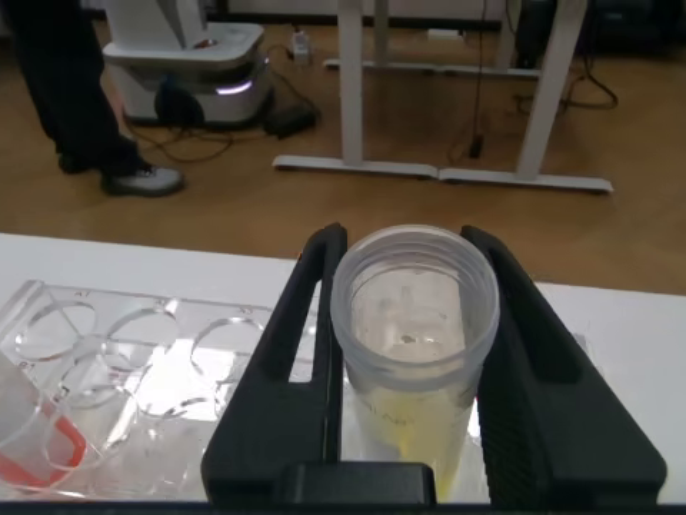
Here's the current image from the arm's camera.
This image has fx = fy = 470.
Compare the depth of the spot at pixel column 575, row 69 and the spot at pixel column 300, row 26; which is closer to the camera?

The spot at pixel column 575, row 69.

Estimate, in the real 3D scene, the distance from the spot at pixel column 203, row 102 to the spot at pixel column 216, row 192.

0.47 m.

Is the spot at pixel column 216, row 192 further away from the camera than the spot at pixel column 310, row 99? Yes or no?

No.

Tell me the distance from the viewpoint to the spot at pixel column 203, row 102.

1.86 m.

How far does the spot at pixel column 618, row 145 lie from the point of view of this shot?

1.77 m.

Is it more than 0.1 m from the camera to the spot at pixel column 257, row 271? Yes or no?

Yes.

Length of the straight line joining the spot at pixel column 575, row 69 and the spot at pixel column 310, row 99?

1.37 m.

